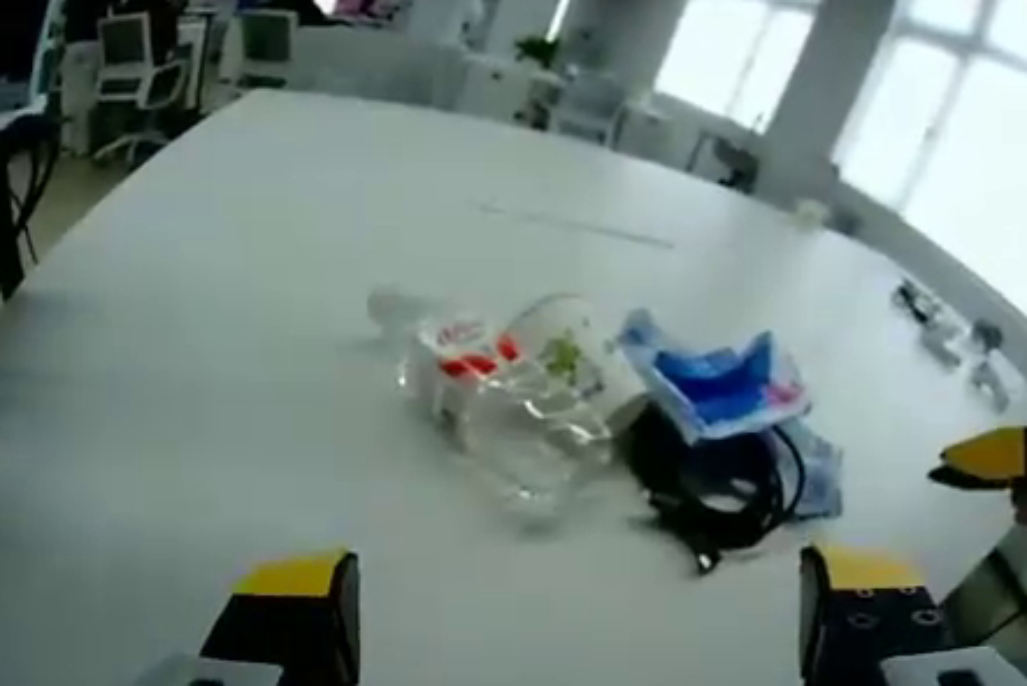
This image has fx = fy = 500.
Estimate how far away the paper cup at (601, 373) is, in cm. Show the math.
True size ≈ 8.8 cm
Edges: (534, 306), (639, 411)
Size in pixels = √((639 - 534)² + (411 - 306)²) = 148 px
Depth = focal length × true size / size in pixels = 500 × 8.8 / 148 = 29.7 cm
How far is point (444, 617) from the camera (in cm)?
18.5
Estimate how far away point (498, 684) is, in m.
0.17
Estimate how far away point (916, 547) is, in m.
0.31
